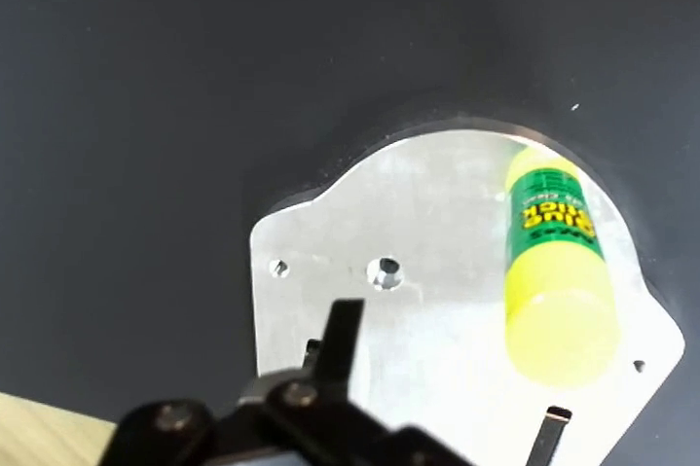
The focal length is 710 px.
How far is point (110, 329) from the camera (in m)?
0.35
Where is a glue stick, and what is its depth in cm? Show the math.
Position in the image: (554, 281)
Endpoints: (506, 271), (608, 268)
Apparent size = √((608 - 506)² + (271 - 268)²) = 102 px
True size ≈ 3.0 cm
Depth = focal length · true size / apparent size = 710 · 3.0 / 102 = 20.9 cm
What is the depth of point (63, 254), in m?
0.34
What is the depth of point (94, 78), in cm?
30.2
